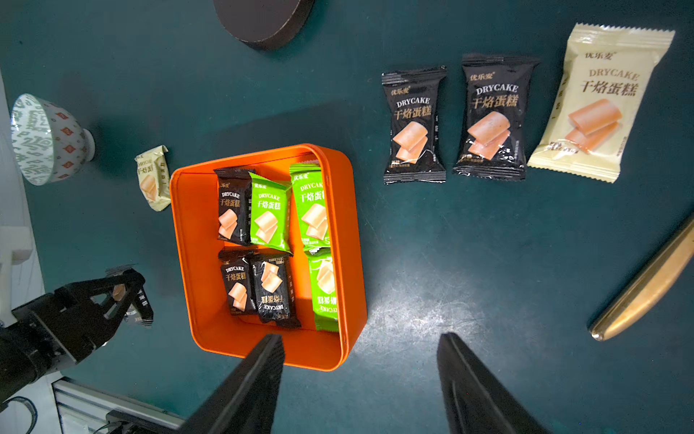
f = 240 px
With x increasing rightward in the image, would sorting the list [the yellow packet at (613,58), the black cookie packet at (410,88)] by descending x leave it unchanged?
yes
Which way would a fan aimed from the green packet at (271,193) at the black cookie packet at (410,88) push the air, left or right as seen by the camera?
right
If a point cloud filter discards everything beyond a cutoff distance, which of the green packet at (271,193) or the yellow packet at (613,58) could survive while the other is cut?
the yellow packet
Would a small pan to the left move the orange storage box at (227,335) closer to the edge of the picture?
no
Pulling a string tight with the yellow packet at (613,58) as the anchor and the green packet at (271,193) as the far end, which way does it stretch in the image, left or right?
left
